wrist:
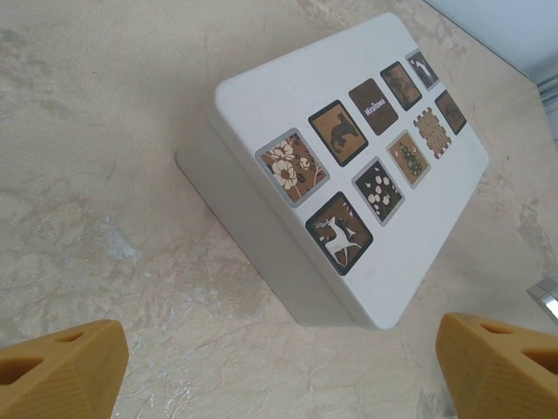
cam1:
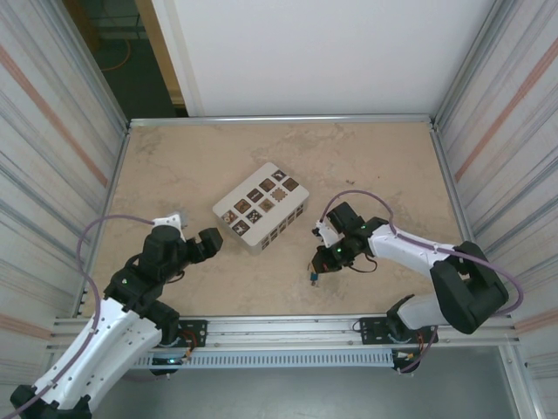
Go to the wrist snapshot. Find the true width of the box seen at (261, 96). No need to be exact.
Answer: 176 millimetres
